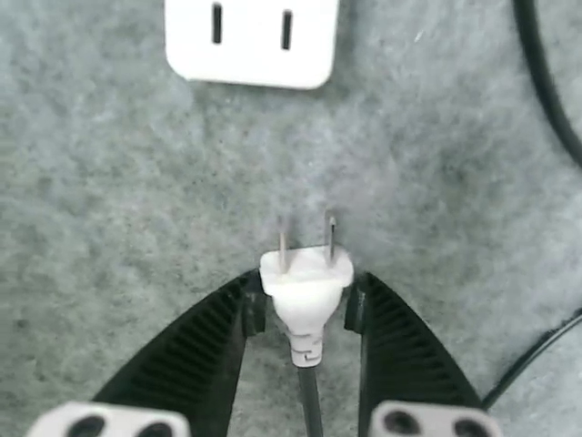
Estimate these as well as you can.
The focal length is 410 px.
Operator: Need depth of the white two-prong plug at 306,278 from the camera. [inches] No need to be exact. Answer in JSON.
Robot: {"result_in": 4}
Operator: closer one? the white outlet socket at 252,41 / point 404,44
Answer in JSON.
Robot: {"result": "white outlet socket at 252,41"}
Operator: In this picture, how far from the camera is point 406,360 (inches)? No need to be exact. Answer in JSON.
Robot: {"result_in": 4}
